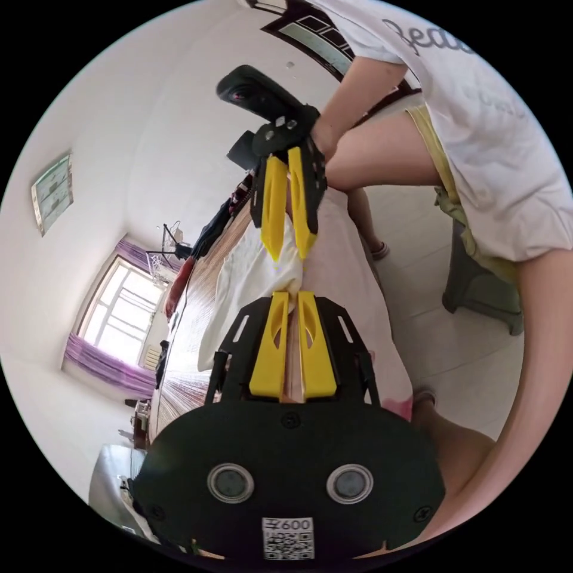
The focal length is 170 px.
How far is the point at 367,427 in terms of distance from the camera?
0.138ft

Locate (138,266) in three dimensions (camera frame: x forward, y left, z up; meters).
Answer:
(3.371, 3.978, 0.671)

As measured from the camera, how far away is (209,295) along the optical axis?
619mm

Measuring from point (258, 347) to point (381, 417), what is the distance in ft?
0.209

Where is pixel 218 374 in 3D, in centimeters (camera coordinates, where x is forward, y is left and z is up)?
(7.0, 3.3, -3.9)

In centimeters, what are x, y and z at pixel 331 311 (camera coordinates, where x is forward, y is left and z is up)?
(10.3, -2.7, -1.2)

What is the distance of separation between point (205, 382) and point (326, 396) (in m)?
0.393

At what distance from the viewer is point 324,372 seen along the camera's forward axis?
0.069 metres

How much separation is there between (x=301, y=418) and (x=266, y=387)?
0.022 metres

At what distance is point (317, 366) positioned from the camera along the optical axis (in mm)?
72

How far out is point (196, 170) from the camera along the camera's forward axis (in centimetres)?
244.0

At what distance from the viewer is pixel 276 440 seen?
4.0 centimetres

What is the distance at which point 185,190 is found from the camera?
107.31 inches

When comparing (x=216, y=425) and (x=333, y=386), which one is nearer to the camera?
(x=216, y=425)

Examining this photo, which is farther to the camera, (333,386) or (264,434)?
(333,386)

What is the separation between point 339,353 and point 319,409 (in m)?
0.033

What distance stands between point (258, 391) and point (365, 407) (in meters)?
0.043

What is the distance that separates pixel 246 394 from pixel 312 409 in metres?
0.029

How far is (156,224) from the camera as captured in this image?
10.503ft

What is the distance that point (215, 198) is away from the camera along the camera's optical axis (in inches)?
116.80
